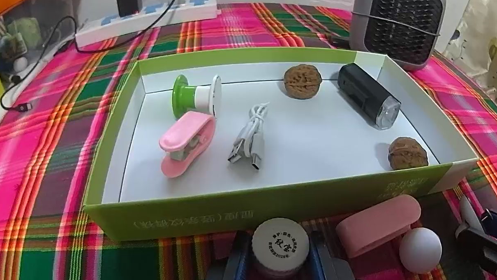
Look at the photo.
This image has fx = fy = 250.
Input: Of the statements the white power strip is nearer or the pink clip is nearer, regarding closeness to the lens, which one holds?
Output: The pink clip is nearer
Input: An arrow in the image starts at the white power strip and ends at the pink clip. Ignoring vertical movement, which way does it point, left or right?
Output: Right
Input: Pushing it away from the image centre, which direction does the pink clip go: right or left?
Output: Right
Input: Would you be wrong to say the white power strip is in neither the centre nor the left of the picture?
Output: Yes
Input: To stretch a string straight from the camera to one object, which needs the shorter string, the white power strip or the pink clip?
Output: The pink clip
